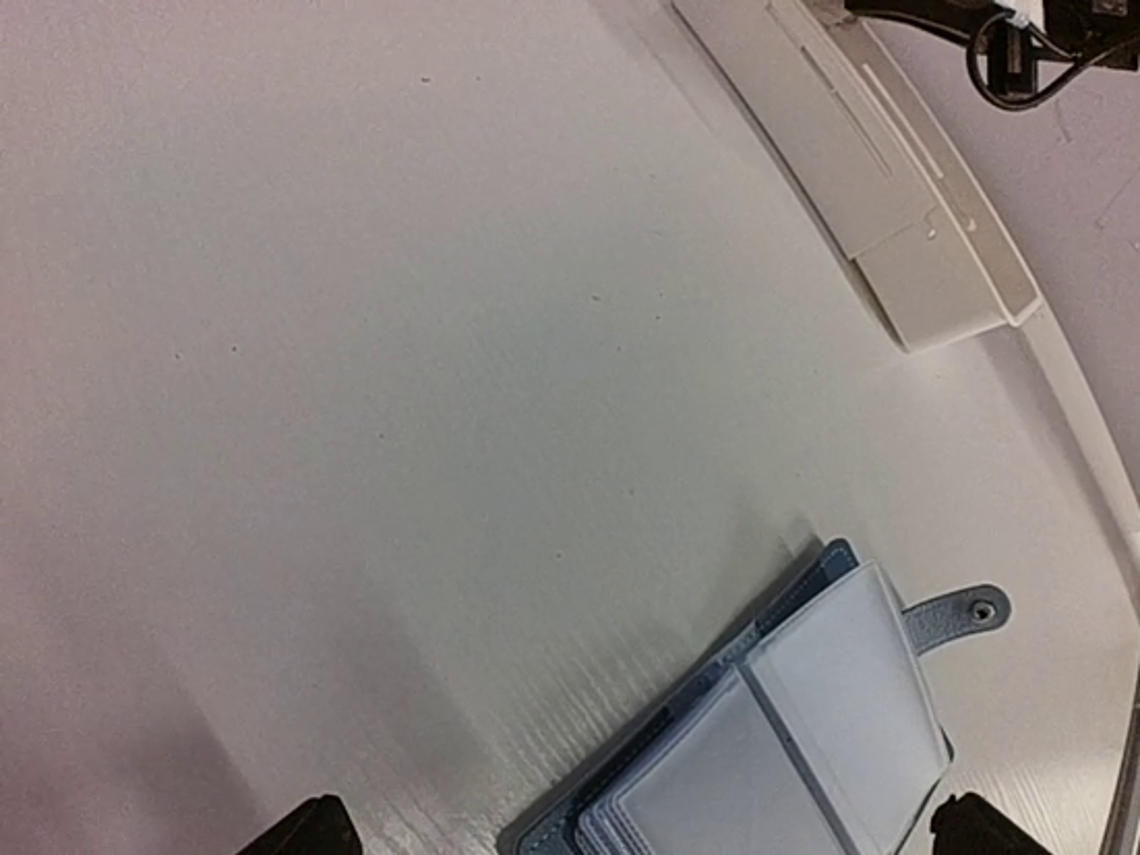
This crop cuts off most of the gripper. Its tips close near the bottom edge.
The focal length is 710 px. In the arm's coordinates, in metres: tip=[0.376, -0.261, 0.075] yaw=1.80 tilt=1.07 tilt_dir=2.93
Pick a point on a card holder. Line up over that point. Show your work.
Card holder: at (787, 767)
Spot straight below the gripper: (457, 833)
Offset right in the picture ≈ 0.093 m
Offset up in the picture ≈ 0.019 m
Picture right, in the arm's axes = (cos(yaw), sin(yaw)) = (cos(1.80), sin(1.80)) = (-0.227, 0.974)
Picture up, in the arm's axes = (-sin(yaw), cos(yaw)) = (-0.974, -0.227)
Move = offset right × picture right + offset up × picture up = 0.093 × (-0.227, 0.974) + 0.019 × (-0.974, -0.227) = (-0.040, 0.086) m
New position = tip + move = (0.376, -0.261) + (-0.040, 0.086) = (0.336, -0.175) m
Distance to move = √((-0.040)² + 0.086²) = 0.095 m
Lined up before moving (within 0.02 m)? 0.095 ≥ 0.02, so no
